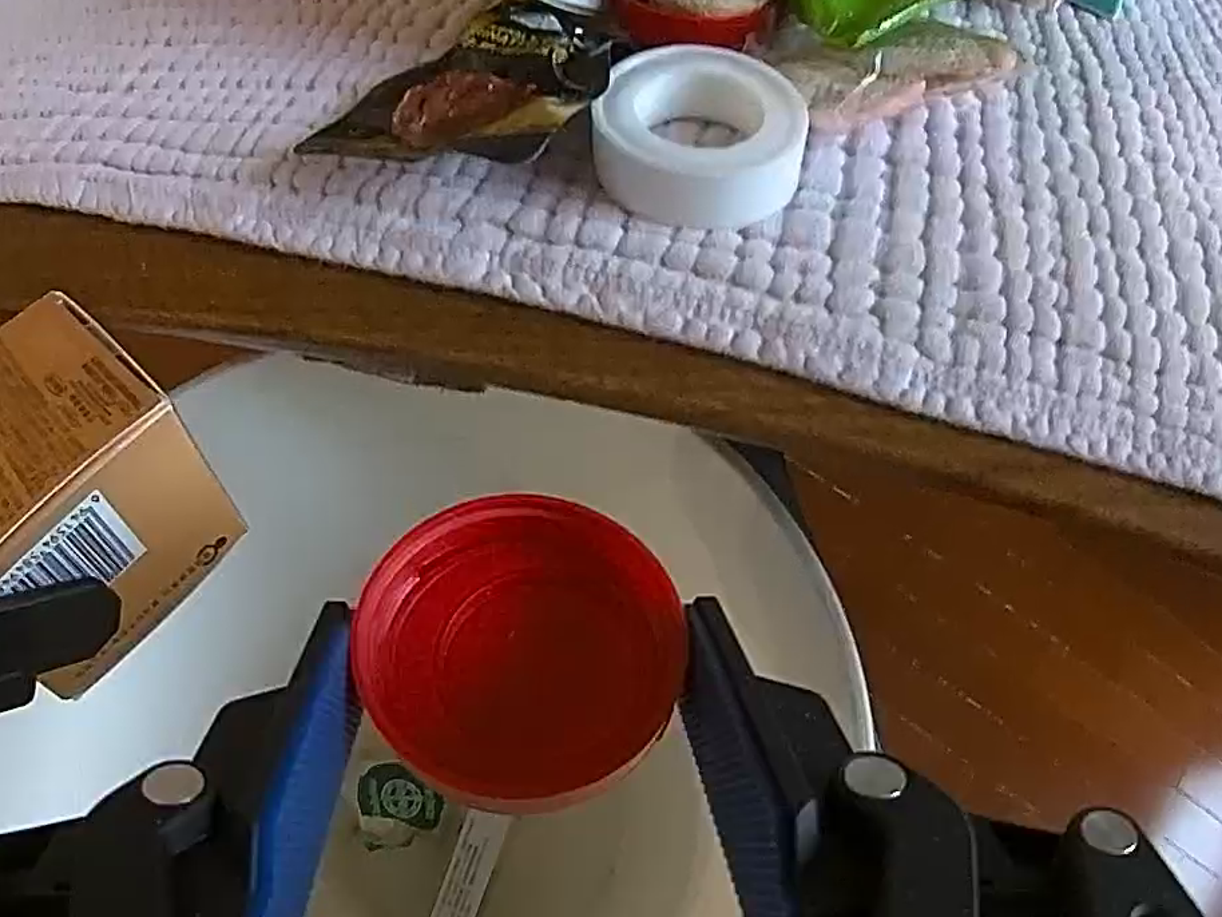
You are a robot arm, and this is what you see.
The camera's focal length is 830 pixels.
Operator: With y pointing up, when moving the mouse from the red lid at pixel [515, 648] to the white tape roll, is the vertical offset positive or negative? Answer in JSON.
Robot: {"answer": "positive"}
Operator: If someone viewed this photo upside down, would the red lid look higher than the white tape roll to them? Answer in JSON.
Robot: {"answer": "yes"}
